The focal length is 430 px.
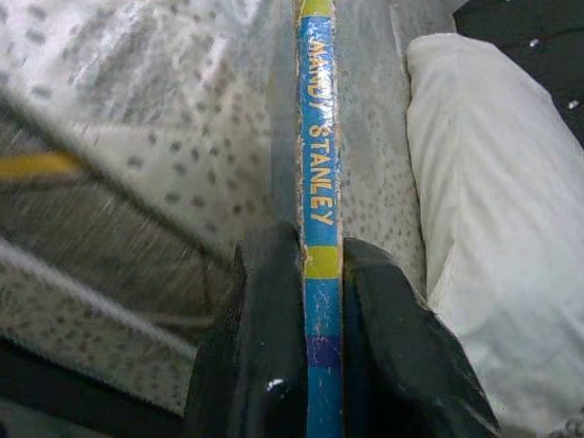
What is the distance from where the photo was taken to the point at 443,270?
41.0 centimetres

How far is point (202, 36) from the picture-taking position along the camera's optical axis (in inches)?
12.76

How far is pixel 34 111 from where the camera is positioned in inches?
8.00

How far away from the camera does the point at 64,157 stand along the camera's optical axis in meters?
0.21

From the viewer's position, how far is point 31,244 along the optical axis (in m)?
0.22

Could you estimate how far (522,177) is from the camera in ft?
1.48

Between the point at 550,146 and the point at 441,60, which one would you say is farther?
the point at 441,60

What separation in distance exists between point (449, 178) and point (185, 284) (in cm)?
34.9

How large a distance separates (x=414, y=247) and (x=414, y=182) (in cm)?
11.9

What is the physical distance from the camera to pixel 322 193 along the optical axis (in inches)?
3.39

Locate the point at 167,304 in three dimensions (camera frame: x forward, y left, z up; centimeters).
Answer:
(25.1, 7.3, -5.0)

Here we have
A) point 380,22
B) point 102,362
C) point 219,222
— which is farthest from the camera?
point 380,22

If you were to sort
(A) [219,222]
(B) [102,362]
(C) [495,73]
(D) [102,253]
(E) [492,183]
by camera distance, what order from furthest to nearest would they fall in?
(C) [495,73], (E) [492,183], (B) [102,362], (A) [219,222], (D) [102,253]

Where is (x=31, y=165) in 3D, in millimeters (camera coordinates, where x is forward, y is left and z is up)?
(202, 123, 25)

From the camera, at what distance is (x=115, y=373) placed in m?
0.32

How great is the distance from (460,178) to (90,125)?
385mm

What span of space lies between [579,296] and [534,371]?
0.08m

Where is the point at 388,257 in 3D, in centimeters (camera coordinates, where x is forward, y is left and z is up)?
(8.1, -1.8, -0.7)

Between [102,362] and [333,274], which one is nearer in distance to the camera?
[333,274]

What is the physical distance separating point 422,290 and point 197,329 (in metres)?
0.28

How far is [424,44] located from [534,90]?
194 mm

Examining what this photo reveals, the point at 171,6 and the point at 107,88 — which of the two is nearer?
the point at 107,88

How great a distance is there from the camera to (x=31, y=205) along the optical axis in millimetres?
209
